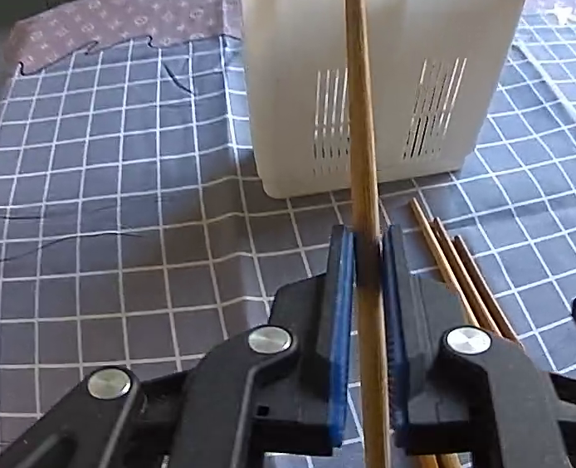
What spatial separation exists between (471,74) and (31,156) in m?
0.293

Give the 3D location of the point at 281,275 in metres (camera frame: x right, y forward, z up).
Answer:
(-0.004, 0.276, -0.023)

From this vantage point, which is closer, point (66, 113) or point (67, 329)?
point (67, 329)

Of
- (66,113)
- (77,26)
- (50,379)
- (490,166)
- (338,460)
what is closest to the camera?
(338,460)

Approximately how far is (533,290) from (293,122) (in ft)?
0.531

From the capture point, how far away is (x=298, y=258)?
28.2 centimetres

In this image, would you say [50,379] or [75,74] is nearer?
[50,379]

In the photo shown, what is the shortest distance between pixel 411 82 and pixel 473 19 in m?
0.045

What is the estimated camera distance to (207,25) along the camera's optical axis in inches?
16.24

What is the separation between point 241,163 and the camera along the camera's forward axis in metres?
0.321

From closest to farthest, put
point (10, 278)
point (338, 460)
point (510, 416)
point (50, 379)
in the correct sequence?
point (510, 416) < point (338, 460) < point (50, 379) < point (10, 278)

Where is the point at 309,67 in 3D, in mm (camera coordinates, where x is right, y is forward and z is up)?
(9, 222, 75)

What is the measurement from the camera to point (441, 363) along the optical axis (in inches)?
3.19

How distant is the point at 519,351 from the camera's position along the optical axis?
7.6 cm

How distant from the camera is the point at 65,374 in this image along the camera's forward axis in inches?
9.55

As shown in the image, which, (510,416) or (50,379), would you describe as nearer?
(510,416)

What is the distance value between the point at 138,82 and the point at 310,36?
209 mm

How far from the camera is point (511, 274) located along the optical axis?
27.1 centimetres

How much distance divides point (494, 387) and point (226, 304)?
8.12 inches

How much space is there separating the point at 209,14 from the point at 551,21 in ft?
1.091

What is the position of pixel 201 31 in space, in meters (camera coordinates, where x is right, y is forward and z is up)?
(-0.078, 0.407, 0.168)

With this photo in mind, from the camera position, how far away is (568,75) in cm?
37.2

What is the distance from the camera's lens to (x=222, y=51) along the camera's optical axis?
15.24 inches
